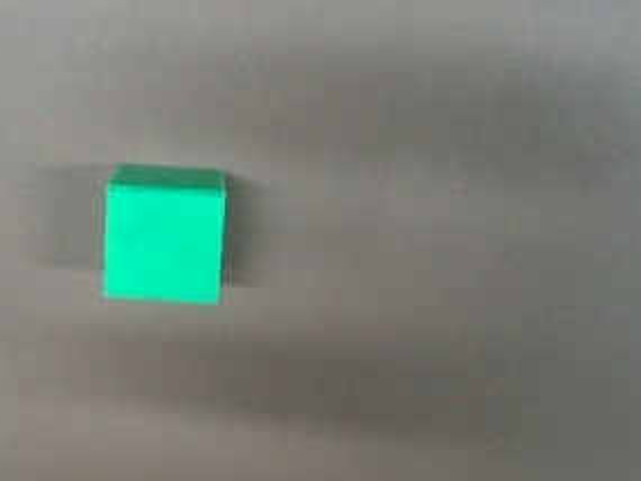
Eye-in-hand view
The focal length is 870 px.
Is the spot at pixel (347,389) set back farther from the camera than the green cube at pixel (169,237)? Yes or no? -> Yes
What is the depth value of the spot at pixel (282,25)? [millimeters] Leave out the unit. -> 272
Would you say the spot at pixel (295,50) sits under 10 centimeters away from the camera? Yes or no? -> No
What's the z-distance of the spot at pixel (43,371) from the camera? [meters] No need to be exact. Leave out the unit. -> 0.29
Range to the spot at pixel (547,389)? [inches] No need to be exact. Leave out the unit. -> 12
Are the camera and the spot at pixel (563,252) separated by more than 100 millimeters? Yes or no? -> Yes
